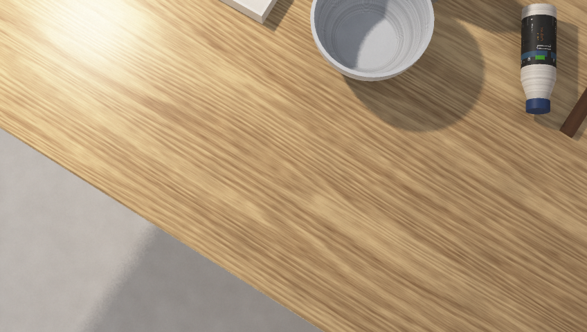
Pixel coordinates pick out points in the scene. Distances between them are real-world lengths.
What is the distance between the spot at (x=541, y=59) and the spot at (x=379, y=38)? 20.7 cm
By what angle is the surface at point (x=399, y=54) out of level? 55°
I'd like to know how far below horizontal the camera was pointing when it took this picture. 79°
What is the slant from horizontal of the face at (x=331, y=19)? 58°
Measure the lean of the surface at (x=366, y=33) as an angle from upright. 90°
